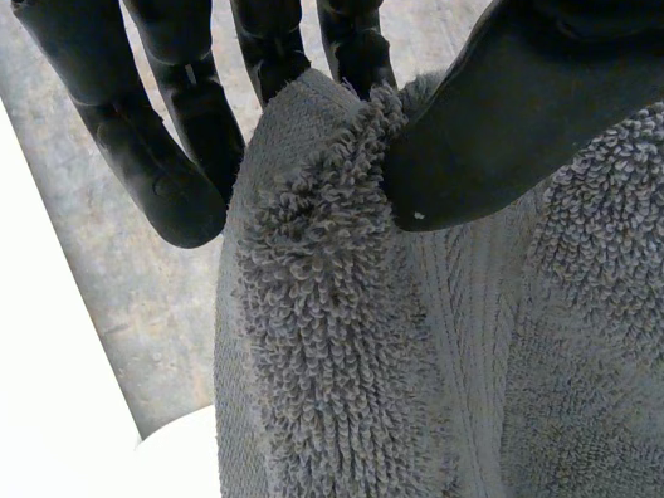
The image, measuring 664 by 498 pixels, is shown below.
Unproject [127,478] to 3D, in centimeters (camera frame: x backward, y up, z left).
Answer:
(-51.2, -24.1, 21.4)

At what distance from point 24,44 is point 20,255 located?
0.865 feet

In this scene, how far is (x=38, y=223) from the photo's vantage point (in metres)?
0.576

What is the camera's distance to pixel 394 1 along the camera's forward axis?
63.1 cm

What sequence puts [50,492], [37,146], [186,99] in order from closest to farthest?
[186,99] → [50,492] → [37,146]

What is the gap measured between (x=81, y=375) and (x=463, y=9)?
2.131 feet

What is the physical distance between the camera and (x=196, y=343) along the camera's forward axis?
2.056 ft

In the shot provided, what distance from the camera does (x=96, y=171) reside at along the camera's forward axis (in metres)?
0.607

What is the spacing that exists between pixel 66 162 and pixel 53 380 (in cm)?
26.2

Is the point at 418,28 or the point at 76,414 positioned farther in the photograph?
the point at 418,28

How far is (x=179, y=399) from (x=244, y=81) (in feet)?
1.349

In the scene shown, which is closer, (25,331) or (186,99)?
(186,99)

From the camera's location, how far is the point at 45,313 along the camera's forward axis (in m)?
0.540

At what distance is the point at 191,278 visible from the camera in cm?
62.3

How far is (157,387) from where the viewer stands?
62.4cm

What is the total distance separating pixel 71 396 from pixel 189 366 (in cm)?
14.1

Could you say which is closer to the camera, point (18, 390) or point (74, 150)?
point (18, 390)

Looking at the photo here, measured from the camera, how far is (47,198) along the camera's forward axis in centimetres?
60.1

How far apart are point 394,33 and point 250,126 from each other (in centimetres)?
22.0

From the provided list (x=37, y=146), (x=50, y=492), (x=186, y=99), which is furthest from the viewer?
(x=37, y=146)

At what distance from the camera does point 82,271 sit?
60.9 cm

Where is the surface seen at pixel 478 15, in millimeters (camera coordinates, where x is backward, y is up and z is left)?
(-642, 305, -192)

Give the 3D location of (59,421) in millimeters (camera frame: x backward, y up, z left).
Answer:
(-502, -178, 280)
